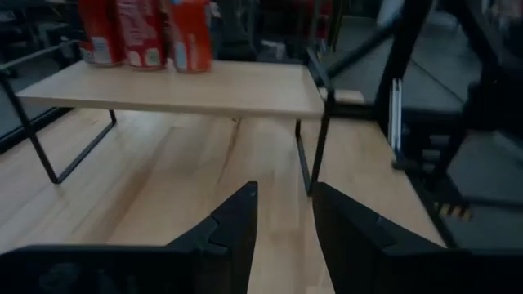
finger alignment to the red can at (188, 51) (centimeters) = left 12.8, up 5.8
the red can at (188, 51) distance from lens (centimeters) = 41.0
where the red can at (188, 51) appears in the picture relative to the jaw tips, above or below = above
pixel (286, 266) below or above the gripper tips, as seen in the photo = below
